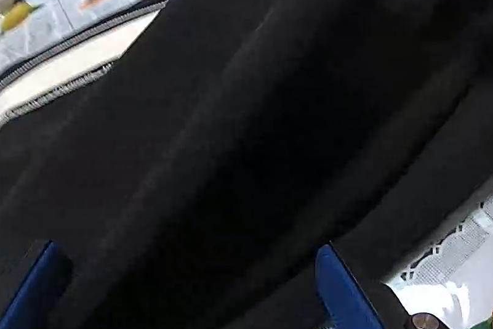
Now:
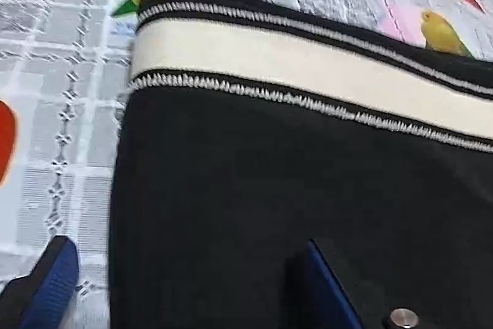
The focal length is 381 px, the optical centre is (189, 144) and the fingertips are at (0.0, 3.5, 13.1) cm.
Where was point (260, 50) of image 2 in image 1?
[47, 73]
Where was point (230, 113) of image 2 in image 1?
[33, 127]
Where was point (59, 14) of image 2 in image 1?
out of view
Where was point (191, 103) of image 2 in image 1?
[11, 136]
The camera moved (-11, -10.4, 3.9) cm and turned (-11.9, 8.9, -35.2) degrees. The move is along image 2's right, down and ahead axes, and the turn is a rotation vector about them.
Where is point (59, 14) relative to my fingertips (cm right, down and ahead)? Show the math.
In image 1: out of view, so can't triangulate
Estimated depth ≈ 20.9 cm
Right of the camera ≈ -7.8 cm
Down from the camera ≈ -7.8 cm
From the fingertips = (right, down, depth) − fingertips = (-7.8, -7.8, 20.9) − (0.0, 3.5, 13.1) = (-7.8, -11.3, 7.8) cm
Would the fingertips close on that exact spot? no
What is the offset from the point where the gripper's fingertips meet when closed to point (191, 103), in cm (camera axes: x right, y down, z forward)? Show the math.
In image 1: (11, 136)
Lens distortion: too large to triangulate
Estimated depth ≈ 14.8 cm
Right of the camera = (x − centre x) × depth ÷ focal length = (191 − 189) × 14.8 ÷ 381 = 0.1 cm
Down from the camera = (y − centre y) × depth ÷ focal length = (103 − 144) × 14.8 ÷ 381 = -1.6 cm
From the fingertips = (right, down, depth) − fingertips = (0.1, -1.6, 14.8) − (0.0, 3.5, 13.1) = (0.1, -5.1, 1.7) cm
Would the fingertips close on that exact spot? no
